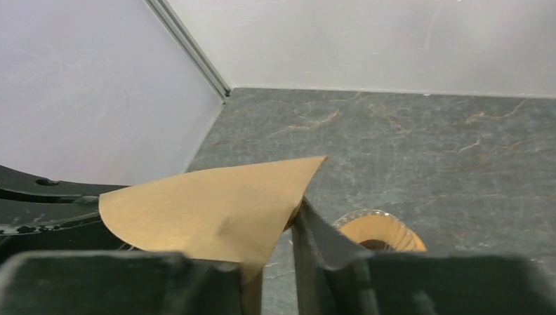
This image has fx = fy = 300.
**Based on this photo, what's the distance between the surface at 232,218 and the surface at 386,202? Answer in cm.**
47.1

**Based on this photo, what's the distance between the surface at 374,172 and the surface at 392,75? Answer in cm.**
21.3

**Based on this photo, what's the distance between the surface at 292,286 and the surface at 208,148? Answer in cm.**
42.4

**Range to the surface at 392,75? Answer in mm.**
624

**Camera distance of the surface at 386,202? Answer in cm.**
52.8

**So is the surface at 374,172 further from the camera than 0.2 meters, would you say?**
Yes.

